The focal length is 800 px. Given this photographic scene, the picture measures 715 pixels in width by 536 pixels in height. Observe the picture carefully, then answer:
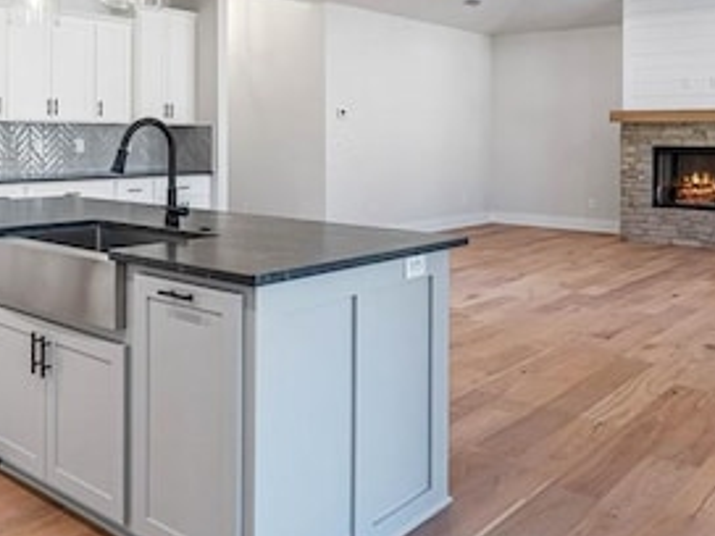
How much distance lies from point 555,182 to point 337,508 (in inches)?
345

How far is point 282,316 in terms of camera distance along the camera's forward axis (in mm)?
2102

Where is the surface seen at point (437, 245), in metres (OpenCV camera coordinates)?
(0.25, -0.08, 2.57)

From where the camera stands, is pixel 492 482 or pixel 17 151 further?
pixel 17 151

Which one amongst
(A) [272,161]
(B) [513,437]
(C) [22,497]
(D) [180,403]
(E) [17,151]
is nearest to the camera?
(D) [180,403]

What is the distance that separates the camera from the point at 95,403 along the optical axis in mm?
2529

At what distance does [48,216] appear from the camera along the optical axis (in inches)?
127

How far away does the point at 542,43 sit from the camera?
10441 millimetres

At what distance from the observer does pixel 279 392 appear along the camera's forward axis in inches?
83.8

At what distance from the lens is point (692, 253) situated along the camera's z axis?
27.6ft

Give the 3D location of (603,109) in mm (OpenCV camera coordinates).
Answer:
(3117, -2047, 9997)

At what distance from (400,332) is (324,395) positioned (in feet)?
1.22

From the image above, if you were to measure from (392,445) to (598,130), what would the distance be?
837cm

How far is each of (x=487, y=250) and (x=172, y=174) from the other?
6.00 m

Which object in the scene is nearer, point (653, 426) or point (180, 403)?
point (180, 403)

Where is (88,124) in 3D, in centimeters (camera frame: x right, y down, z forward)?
(-232, -125, 669)

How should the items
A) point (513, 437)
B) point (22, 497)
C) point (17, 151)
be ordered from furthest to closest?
point (17, 151)
point (513, 437)
point (22, 497)

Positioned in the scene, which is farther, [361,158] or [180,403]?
[361,158]

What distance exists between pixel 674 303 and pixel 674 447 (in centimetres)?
289

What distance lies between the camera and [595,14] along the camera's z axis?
378 inches

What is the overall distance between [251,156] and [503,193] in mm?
3826

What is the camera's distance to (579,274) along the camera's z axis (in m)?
7.21

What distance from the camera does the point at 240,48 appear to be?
29.1 feet
